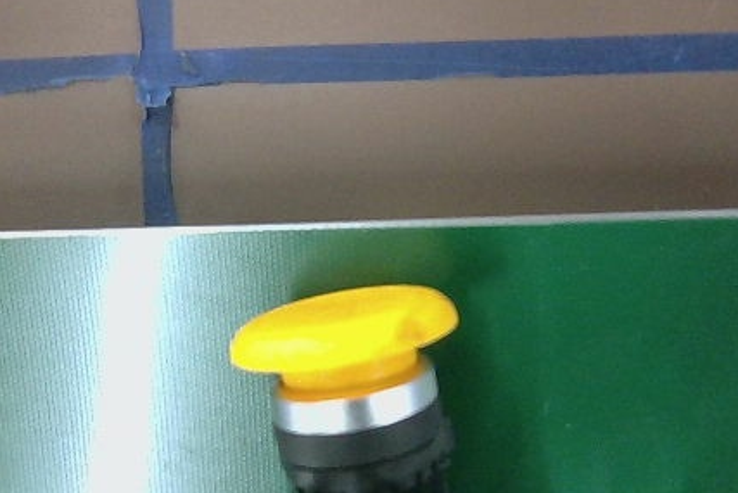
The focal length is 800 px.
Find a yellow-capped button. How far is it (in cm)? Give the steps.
Position in the image: (346, 343)
Endpoints: (241, 366), (457, 320)
Apparent span = sqrt((457 - 241)^2 + (366 - 320)^2) = 221 px
Actual span: about 4.0 cm
Distance = focal length * actual span / apparent span = 800 * 4.0 / 221 = 14.5 cm
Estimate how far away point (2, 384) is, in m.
0.167
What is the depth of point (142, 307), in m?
0.163
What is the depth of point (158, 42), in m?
0.225
